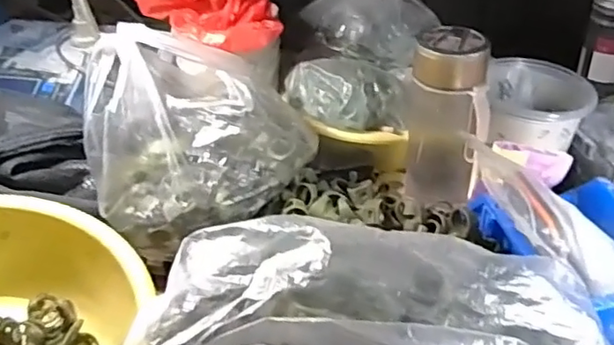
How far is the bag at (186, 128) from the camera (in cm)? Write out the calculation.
Opposite edges: (92, 48), (256, 213)
Real size ≈ 20.7 cm
Size in pixels = sqrt((256 - 92)^2 + (213 - 48)^2) = 233 px
Focal length ≈ 590 px
Distance from the camera = focal length * real size / size in pixels = 590 * 20.7 / 233 = 52.4 cm
